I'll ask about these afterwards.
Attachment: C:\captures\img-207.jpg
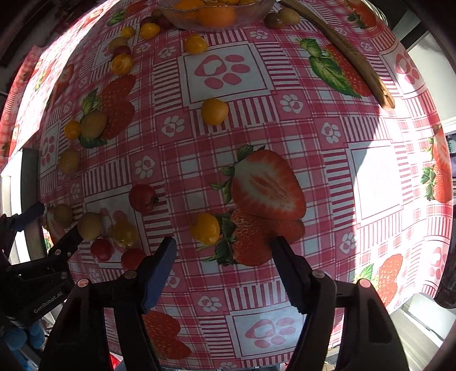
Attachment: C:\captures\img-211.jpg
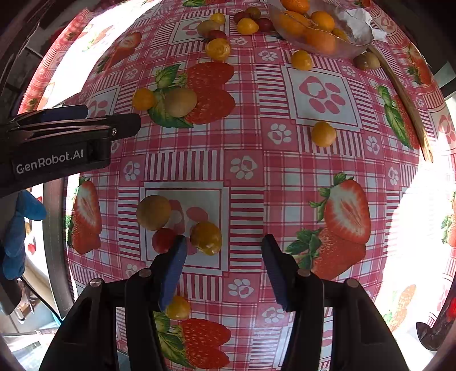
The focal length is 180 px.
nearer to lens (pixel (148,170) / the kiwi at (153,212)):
The kiwi at (153,212)
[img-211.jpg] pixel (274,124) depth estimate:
12.8 centimeters
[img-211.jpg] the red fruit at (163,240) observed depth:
11.8 centimeters
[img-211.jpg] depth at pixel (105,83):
15.4 centimeters
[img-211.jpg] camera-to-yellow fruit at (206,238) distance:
11.2 centimeters
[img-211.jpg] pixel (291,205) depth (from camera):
12.3 centimeters
